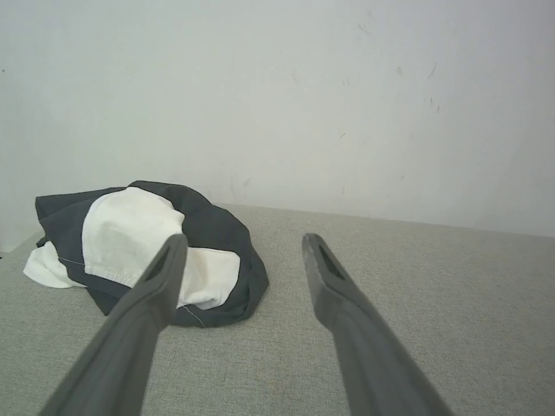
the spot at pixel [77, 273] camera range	26.7 centimeters
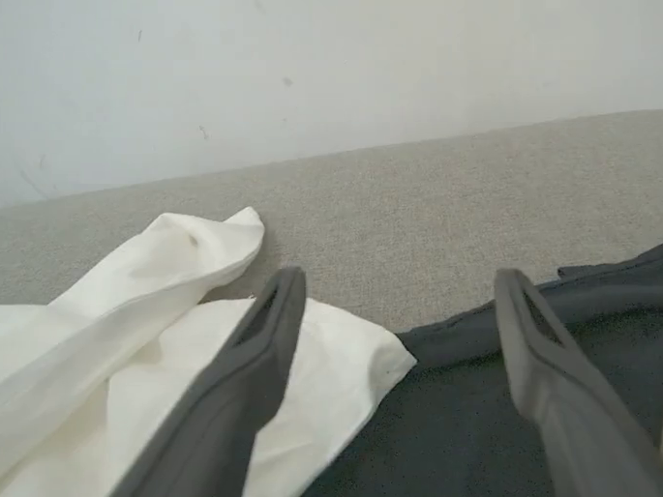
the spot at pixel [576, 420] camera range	6.7 centimeters
